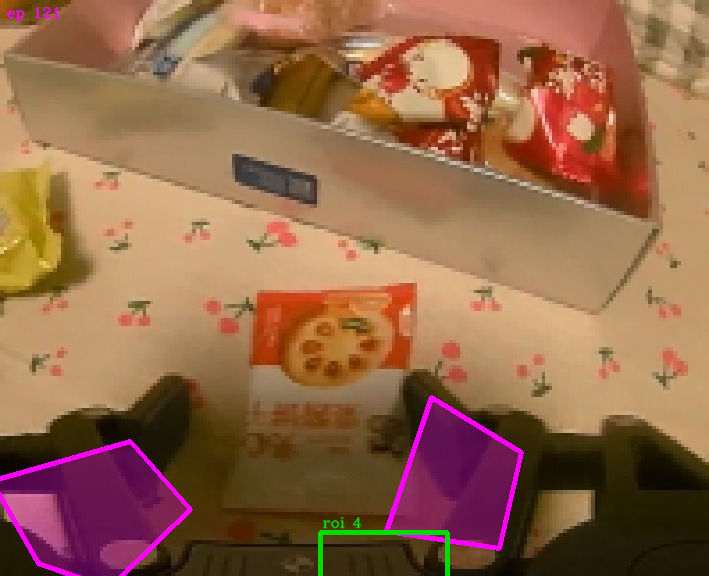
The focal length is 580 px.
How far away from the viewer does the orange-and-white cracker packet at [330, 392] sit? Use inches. The camera is 6.2 inches from the orange-and-white cracker packet at [330, 392].
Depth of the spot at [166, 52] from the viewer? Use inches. That's 9.0 inches.
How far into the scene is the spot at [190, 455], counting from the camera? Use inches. Depth: 5.9 inches.
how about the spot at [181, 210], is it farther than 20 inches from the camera No.
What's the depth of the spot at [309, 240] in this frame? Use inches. I'd estimate 8.0 inches.
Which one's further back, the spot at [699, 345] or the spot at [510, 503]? The spot at [699, 345] is further away.
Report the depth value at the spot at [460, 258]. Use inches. Approximately 7.7 inches.
